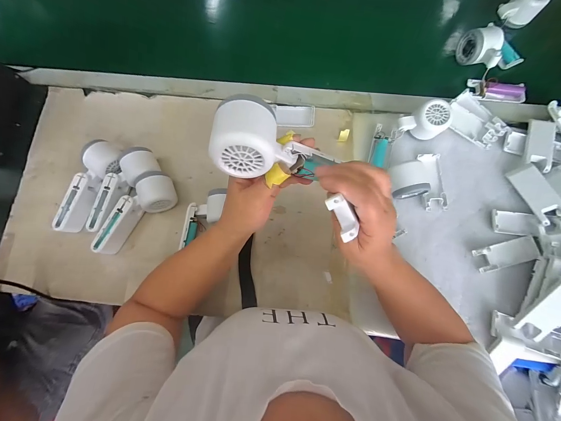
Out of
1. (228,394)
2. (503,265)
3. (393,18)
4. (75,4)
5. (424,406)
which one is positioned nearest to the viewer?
(228,394)

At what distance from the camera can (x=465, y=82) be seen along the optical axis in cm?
50.7

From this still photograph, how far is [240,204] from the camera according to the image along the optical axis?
0.899 feet

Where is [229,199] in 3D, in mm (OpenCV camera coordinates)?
(-57, -13, 281)

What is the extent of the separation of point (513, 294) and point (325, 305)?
0.31 metres

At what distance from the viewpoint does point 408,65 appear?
22.66 inches

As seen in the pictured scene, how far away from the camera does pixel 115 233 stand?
41.9 cm

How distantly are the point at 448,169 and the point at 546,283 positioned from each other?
22.2cm

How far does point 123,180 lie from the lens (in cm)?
43.9

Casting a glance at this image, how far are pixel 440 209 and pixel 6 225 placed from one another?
30.77 inches

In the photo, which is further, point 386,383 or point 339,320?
point 339,320

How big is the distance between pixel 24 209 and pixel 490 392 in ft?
2.43

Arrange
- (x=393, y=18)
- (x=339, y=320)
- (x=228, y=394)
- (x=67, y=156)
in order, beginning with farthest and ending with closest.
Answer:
(x=393, y=18) > (x=67, y=156) > (x=339, y=320) > (x=228, y=394)

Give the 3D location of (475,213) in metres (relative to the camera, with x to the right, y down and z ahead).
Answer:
(0.340, 0.006, 0.436)

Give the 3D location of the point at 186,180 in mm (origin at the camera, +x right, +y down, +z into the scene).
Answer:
(-178, -56, 473)

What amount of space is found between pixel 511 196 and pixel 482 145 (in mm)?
103

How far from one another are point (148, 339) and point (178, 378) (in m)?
0.07

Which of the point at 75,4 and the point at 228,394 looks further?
the point at 75,4

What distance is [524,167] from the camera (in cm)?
43.3

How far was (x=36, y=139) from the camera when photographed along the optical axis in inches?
19.41

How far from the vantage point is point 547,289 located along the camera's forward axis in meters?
0.37

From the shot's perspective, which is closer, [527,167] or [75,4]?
[527,167]

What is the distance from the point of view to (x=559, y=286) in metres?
0.36
